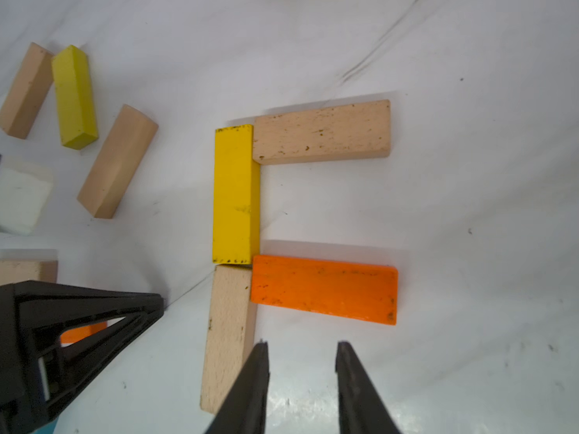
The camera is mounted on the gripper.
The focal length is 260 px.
**How much up-down offset separates the beige block seen at (344, 132) from the TCP's approach line in the tool frame? In mm, please.**
up by 57

**For the beige block seen at (344, 132), what's the left/right correction for the gripper? In mm, please.**
right by 25

**If you want to line up with the orange block seen at (333, 288), is it a left or a right move?**
right

**fingertips to the orange block seen at (333, 288), forward component along the approach axis only? In mm, please. Digits only.**
56

**Depth estimate for the beige block seen at (344, 132), please. In mm, please. Digits only.**
158

